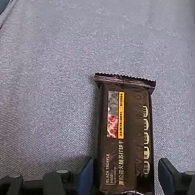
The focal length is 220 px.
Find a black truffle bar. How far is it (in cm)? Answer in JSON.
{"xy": [126, 140], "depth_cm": 16.7}
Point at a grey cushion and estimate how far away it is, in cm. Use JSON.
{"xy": [80, 31], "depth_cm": 22.4}
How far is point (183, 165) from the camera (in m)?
0.192
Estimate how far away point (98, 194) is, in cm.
14.9
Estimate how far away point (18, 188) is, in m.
0.079
